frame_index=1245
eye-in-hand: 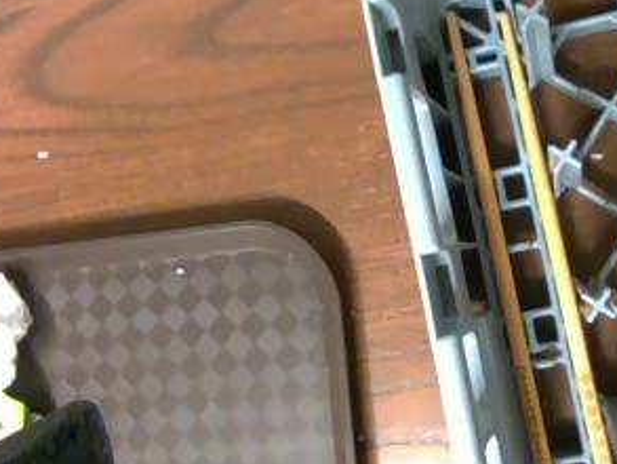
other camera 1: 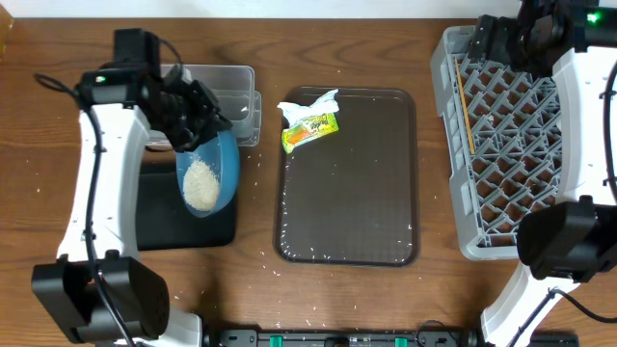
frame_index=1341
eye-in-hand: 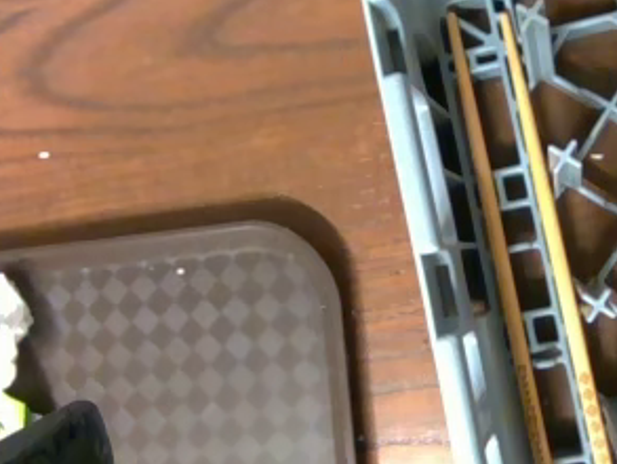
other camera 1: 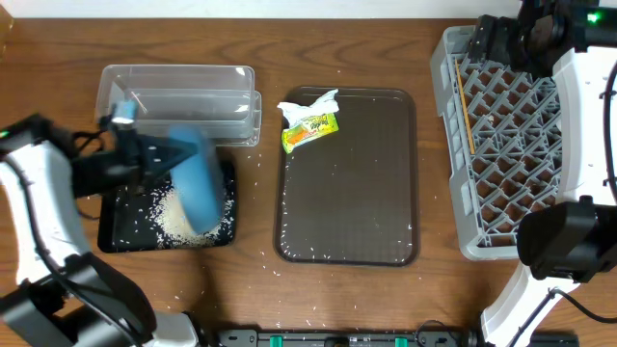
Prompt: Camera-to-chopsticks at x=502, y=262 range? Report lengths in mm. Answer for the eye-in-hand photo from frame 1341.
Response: That's 302 mm.

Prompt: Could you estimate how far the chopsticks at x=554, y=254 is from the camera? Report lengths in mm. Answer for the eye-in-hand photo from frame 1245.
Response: Roughly 290 mm.

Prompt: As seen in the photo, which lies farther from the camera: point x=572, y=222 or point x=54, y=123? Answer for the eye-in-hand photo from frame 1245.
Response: Point x=54, y=123, by depth.

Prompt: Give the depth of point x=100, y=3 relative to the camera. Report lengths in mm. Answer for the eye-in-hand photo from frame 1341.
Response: Depth: 412 mm.

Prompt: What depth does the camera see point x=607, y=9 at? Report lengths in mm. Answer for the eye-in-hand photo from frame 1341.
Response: 300 mm or so.

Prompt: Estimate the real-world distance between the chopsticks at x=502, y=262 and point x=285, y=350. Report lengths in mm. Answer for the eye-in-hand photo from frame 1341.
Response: 123 mm

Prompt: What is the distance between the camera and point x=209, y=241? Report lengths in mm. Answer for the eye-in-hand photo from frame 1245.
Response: 374 mm or so.

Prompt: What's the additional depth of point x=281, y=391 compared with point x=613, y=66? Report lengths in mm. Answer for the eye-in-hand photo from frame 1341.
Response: That's about 62 mm.

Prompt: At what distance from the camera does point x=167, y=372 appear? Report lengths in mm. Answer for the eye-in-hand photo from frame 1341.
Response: 385 mm from the camera.

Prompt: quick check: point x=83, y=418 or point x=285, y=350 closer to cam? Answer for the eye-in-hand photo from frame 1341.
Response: Point x=83, y=418 is in front.

